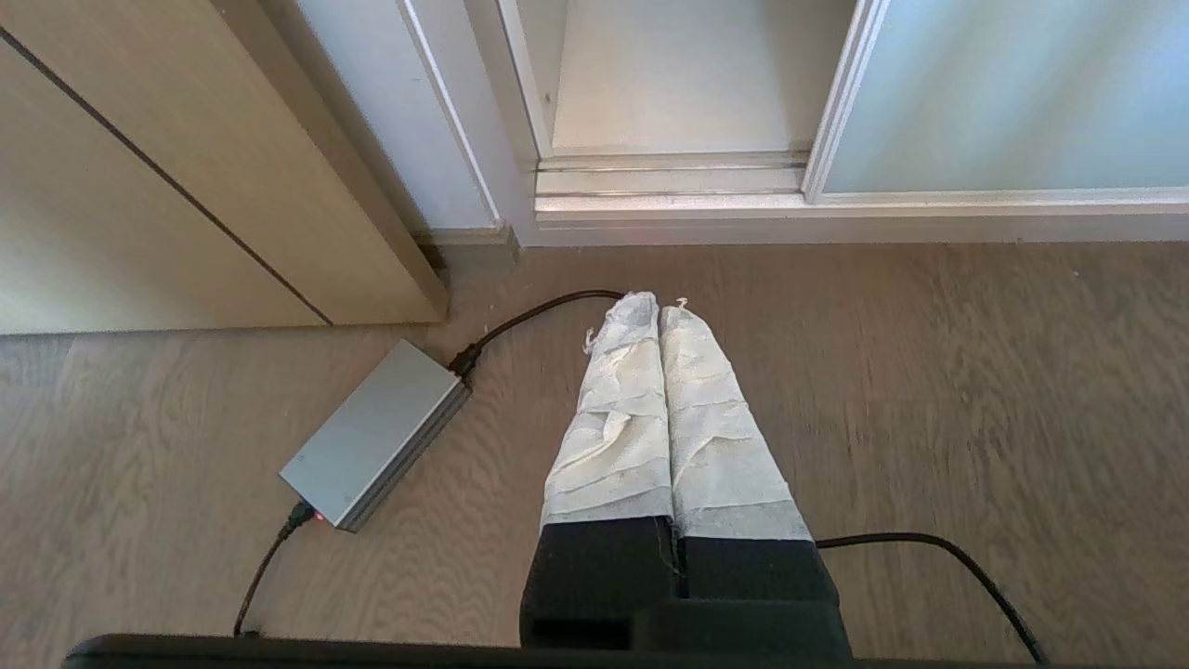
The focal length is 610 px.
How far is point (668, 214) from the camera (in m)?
0.79
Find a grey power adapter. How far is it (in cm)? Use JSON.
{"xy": [353, 461], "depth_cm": 67.7}
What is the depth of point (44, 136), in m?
0.48
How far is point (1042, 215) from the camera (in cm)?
75.2
